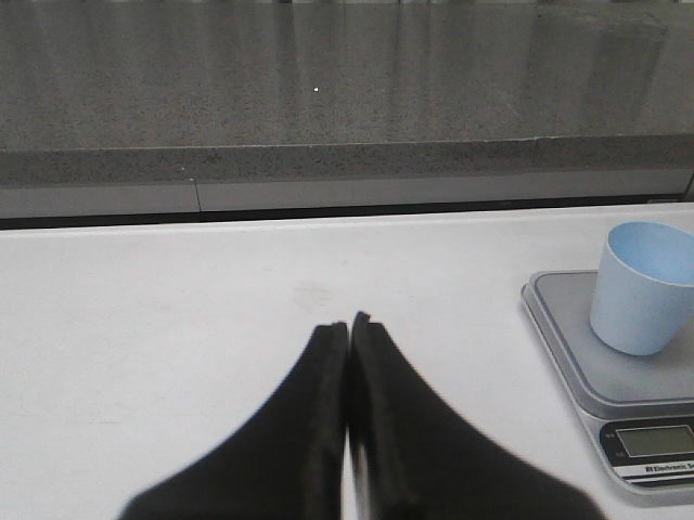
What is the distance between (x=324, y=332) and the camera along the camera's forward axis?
0.381ft

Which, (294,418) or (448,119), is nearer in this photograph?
(294,418)

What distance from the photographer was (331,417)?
0.268 feet

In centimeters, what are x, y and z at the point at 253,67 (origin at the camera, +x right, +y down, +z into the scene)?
(-13.2, -23.5, 74.4)

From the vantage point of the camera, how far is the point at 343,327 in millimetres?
125

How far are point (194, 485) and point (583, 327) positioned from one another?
1.411ft

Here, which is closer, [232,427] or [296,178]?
[232,427]

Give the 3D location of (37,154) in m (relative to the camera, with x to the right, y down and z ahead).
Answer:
(-0.310, -0.082, 0.536)

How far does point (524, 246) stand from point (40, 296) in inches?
19.23

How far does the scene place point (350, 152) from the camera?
0.56 m

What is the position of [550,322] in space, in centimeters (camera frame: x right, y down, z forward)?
(16.7, 7.1, 44.2)

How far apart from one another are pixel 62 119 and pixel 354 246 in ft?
1.16

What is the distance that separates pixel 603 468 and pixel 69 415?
1.268 ft

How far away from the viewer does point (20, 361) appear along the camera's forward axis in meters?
0.44

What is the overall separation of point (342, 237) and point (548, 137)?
249 millimetres

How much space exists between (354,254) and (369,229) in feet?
0.16

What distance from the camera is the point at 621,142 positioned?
590 millimetres

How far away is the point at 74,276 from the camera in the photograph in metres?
0.53

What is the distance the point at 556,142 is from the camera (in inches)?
22.86

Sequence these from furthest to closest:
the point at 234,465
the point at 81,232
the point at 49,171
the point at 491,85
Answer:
1. the point at 491,85
2. the point at 81,232
3. the point at 49,171
4. the point at 234,465

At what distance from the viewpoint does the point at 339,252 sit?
56.6 centimetres

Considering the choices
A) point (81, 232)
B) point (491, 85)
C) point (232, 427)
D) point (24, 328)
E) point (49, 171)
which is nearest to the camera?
point (232, 427)

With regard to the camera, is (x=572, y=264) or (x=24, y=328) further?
(x=572, y=264)
